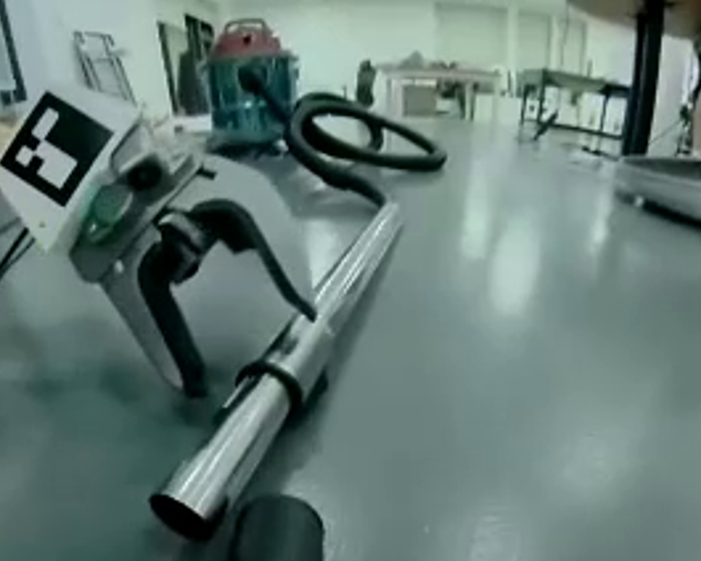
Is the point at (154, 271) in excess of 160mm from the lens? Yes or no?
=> Yes.
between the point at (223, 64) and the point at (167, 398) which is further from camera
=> point at (223, 64)
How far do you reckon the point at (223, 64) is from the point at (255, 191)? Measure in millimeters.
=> 1183
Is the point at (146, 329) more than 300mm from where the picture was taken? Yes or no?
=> No.
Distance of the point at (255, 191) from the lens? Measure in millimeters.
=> 264
